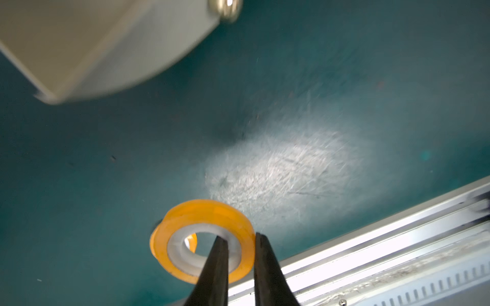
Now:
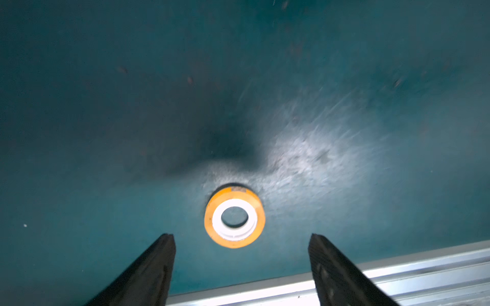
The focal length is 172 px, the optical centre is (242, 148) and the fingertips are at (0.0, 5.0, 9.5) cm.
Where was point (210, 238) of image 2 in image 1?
[169, 274]
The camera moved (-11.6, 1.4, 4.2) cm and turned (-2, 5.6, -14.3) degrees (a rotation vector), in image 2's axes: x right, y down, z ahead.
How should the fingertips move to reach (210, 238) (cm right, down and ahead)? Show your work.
In image 1: (169, 274)
Lens distortion: small
With the camera's turn undone = (169, 274) rotated by (2, -5.6, 14.3) degrees = (121, 247)
Shift in x = 121 - 210 = -89 px
Pixels from centre = 121 - 242 = -121 px
Depth = (focal length × move right - pixels from centre × move ahead) / shift = (172 × (-11.6) - (-121) × 4.2) / (-89) = (-1995.2 - (-508.2)) / (-89) = -1487 / (-89) = 16.7 cm
Right of the camera ≈ -3.2 cm
Down from the camera ≈ 8.2 cm
From the fingertips = (right, down, depth) - fingertips = (-3.2, 8.2, 16.7) - (0.0, 5.0, 9.5) = (-3.2, 3.2, 7.2) cm
Would the fingertips close on that exact spot? no
